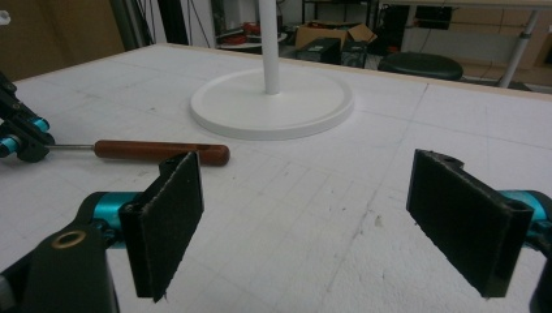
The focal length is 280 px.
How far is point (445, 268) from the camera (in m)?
0.165
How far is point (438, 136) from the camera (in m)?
0.285
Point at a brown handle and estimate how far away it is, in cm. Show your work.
Location: (110, 149)
Edge pixels: (94, 148), (229, 156)
Size in the image = √((229 − 94)² + (156 − 148)²) = 135 px
True size ≈ 12.7 cm
Distance from the camera = focal length × true size / size in the image = 280 × 12.7 / 135 = 26.3 cm
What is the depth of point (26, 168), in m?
0.265
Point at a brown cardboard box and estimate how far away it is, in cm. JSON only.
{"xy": [359, 33], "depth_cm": 254.6}
